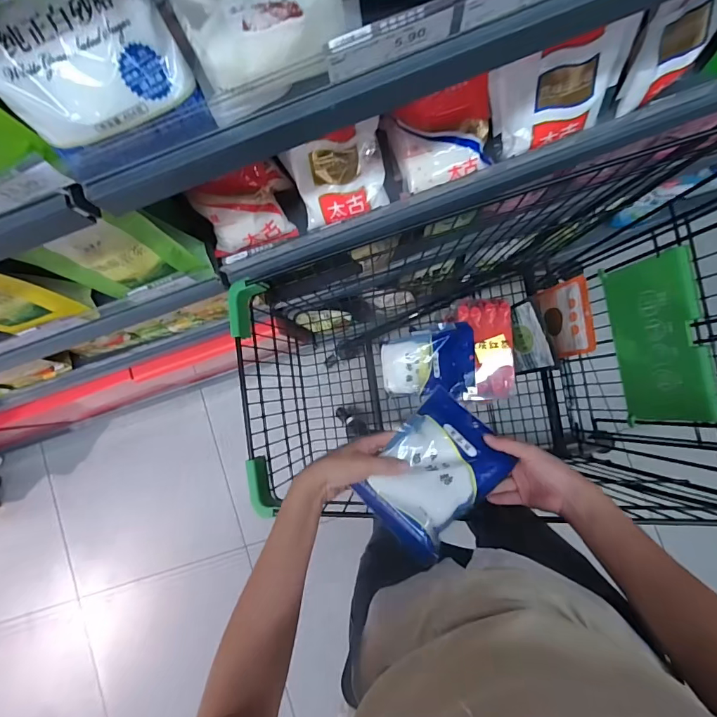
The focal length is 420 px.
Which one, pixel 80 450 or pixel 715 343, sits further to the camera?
pixel 80 450

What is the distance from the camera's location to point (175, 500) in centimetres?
143.7

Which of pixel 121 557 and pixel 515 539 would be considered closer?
pixel 515 539

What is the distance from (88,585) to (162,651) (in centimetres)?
31.3

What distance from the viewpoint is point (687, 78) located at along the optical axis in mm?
578

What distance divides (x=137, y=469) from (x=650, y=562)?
1.444 meters

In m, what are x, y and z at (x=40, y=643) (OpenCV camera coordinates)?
(-1.022, 0.917, 1.380)

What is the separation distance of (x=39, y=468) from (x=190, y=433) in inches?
18.65

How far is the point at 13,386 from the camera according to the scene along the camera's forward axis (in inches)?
35.72

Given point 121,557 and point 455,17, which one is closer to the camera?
point 455,17

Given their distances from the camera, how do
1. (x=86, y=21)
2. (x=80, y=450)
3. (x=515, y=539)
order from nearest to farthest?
(x=86, y=21) < (x=515, y=539) < (x=80, y=450)

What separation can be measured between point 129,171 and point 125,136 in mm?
47

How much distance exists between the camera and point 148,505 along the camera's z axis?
1.438m

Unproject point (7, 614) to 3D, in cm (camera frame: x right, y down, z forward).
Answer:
(-112.1, 81.7, 137.2)

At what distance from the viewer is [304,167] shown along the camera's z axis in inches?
22.47

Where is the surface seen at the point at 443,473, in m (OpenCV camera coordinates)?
(0.098, 0.132, 0.489)

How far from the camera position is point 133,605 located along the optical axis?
1281 mm

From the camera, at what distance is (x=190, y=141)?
14.43 inches

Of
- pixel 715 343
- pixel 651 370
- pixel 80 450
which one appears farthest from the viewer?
pixel 80 450

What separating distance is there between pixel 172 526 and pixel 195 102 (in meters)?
1.439

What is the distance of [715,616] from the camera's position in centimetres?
34.6

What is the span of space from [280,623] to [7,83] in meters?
0.468

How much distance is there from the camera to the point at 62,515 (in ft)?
4.502
